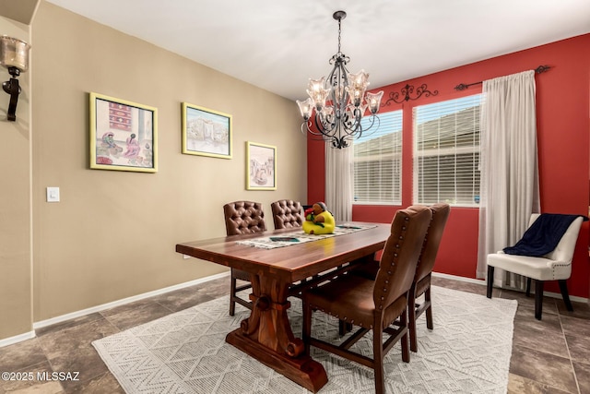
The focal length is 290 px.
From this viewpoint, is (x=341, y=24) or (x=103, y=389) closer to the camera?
(x=103, y=389)

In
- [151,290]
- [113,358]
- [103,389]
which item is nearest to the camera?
[103,389]

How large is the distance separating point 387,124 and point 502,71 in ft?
4.73

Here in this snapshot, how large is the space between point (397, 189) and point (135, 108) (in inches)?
135

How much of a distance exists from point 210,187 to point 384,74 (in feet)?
8.98

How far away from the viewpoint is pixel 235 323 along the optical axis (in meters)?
2.38

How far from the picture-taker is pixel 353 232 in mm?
2613

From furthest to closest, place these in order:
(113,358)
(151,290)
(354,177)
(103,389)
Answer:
(354,177) → (151,290) → (113,358) → (103,389)

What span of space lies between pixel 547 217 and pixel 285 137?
349 cm

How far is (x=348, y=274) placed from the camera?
82.9 inches

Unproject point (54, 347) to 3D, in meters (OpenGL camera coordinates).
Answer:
(-1.69, -1.06, -2.03)

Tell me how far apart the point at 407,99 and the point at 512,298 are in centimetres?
272

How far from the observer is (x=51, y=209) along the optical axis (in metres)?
2.41

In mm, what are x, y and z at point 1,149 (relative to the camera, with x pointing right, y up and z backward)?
(-2074, 339, -2043)

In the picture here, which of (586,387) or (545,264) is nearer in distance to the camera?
(586,387)

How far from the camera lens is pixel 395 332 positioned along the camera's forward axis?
1.73 m

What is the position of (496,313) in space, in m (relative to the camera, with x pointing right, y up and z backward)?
(1.79, -1.03, -2.58)

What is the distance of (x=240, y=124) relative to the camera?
4.02m

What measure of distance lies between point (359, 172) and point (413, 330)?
2971 millimetres

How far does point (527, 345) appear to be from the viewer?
2020 mm

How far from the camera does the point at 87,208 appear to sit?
103 inches

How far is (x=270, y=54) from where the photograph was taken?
3.32m

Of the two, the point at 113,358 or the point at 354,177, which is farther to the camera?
the point at 354,177
